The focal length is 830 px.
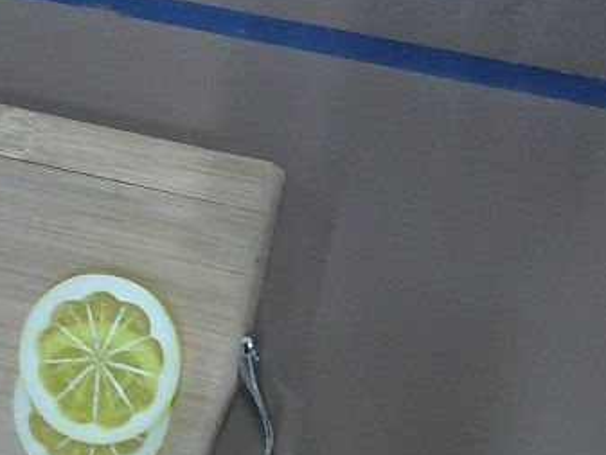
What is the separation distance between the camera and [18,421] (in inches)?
11.81

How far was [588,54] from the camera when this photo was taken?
0.981 feet

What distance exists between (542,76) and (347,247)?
9.3 centimetres

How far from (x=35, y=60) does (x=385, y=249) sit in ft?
0.508

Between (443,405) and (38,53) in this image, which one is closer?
(443,405)

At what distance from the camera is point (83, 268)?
303mm

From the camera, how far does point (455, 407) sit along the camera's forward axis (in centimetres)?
29.8

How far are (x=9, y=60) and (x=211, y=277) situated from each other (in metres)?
0.122

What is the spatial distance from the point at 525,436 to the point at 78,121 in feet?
0.673

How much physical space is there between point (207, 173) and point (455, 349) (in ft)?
0.360

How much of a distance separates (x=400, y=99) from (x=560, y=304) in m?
0.094

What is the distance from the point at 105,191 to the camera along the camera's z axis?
0.304 metres

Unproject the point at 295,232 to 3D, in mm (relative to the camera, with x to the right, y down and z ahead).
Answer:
(-3, 2, 310)

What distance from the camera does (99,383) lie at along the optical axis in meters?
0.293

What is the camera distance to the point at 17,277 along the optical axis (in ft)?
1.006

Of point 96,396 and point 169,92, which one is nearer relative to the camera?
point 96,396

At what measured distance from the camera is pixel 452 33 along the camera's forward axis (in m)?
0.306

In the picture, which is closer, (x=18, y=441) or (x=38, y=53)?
(x=18, y=441)

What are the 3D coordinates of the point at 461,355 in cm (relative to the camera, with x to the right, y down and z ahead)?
(5.7, 4.6, 29.9)

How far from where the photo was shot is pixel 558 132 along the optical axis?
29.9 cm

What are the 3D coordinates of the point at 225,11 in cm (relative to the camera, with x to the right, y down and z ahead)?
(-2.9, -8.2, 31.9)
